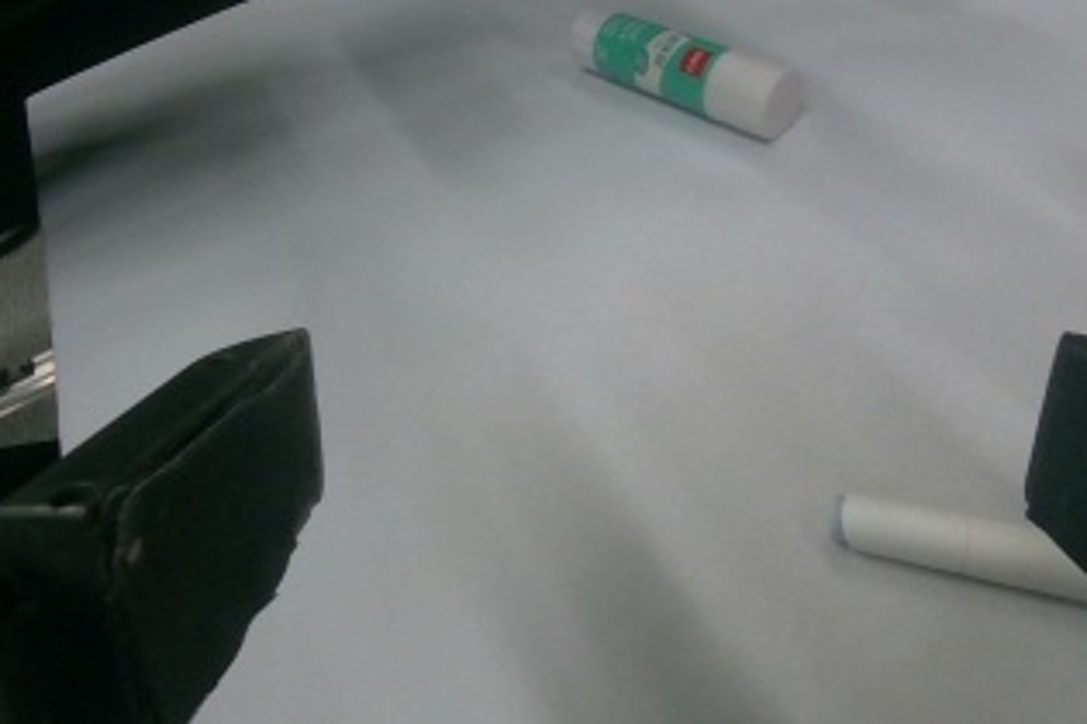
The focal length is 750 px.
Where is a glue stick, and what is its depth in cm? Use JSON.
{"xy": [716, 81], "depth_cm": 26.3}
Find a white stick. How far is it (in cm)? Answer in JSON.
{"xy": [995, 553], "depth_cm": 15.6}
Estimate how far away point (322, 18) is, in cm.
39.5
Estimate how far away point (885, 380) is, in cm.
19.9
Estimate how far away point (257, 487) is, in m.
0.073
